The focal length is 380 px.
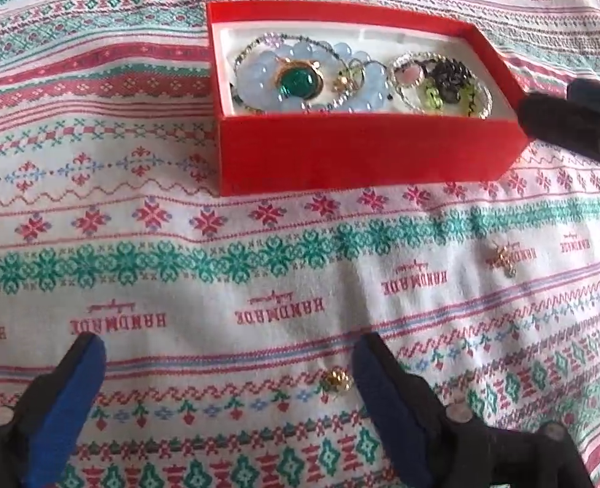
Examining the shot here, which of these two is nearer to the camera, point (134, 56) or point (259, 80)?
point (259, 80)

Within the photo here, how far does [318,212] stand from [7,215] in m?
0.15

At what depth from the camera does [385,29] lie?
0.20m

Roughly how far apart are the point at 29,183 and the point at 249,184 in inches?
4.30

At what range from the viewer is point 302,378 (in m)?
0.15

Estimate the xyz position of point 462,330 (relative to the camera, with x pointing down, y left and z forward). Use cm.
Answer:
(4.2, -8.2, 17.2)

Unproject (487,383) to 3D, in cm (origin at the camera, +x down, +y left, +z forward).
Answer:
(6.8, -9.6, 16.4)

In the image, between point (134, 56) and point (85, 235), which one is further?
point (134, 56)

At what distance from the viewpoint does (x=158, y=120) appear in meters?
0.19

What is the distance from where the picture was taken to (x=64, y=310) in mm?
129

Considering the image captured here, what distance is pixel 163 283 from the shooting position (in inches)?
5.69

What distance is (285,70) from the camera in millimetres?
159

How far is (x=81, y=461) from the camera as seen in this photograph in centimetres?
11.2

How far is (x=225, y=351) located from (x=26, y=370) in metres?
0.09

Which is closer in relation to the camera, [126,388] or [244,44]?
[126,388]

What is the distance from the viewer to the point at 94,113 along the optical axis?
17.4 centimetres

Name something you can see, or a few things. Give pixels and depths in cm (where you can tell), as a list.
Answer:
- blue bead bracelet [261, 81]
- green-stone ring [298, 82]
- red box [366, 161]: 17.7 cm

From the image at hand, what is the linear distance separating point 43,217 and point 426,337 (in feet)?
0.61
